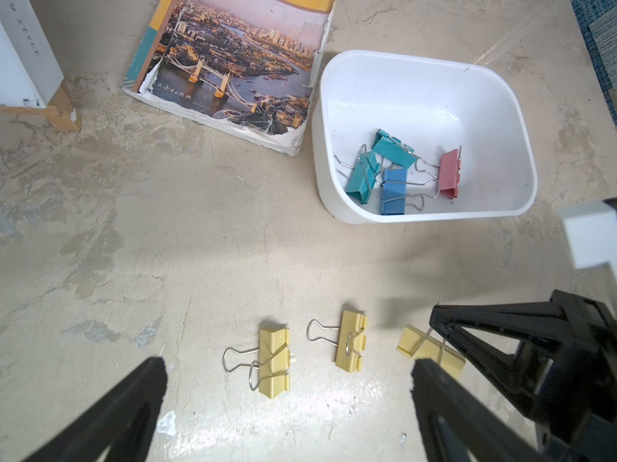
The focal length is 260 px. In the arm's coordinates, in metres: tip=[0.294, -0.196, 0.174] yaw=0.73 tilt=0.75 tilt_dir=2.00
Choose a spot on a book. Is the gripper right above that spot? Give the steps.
Book: at (227, 60)
Spot straight below the gripper: (246, 323)
Offset right in the image ≈ -0.031 m
Offset up in the image ≈ 0.247 m
Image right, in the arm's axes = (cos(yaw), sin(yaw)) = (cos(0.73), sin(0.73)) = (0.745, 0.667)
Image up, in the arm's axes = (-sin(yaw), cos(yaw)) = (-0.667, 0.745)
Move = offset right × image right + offset up × image up = -0.031 × (0.745, 0.667) + 0.247 × (-0.667, 0.745) = (-0.188, 0.163) m
New position = tip + move = (0.294, -0.196) + (-0.188, 0.163) = (0.106, -0.033) m
Distance to move = √((-0.188)² + 0.163²) = 0.249 m
Lined up (within 0.02 m)? 0.249 ≥ 0.02, so no
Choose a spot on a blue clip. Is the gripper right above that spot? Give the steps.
Blue clip: at (389, 146)
Spot straight below the gripper: (246, 323)
Offset right in the image ≈ 0.154 m
Offset up in the image ≈ 0.179 m
Image right, in the arm's axes = (cos(yaw), sin(yaw)) = (cos(0.73), sin(0.73)) = (0.745, 0.667)
Image up, in the arm's axes = (-sin(yaw), cos(yaw)) = (-0.667, 0.745)
Move = offset right × image right + offset up × image up = 0.154 × (0.745, 0.667) + 0.179 × (-0.667, 0.745) = (-0.005, 0.236) m
New position = tip + move = (0.294, -0.196) + (-0.005, 0.236) = (0.289, 0.040) m
Distance to move = √((-0.005)² + 0.236²) = 0.236 m
Lined up (within 0.02 m)? 0.236 ≥ 0.02, so no
